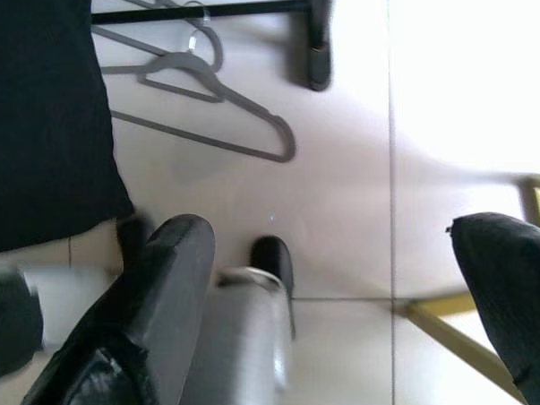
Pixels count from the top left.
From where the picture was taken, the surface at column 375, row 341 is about 636 mm away.
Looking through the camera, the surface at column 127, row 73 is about 562 mm away.
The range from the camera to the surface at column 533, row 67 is 558 mm.
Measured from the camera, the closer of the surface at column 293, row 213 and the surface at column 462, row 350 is the surface at column 462, row 350.
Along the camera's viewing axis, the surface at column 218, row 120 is 582 mm out.
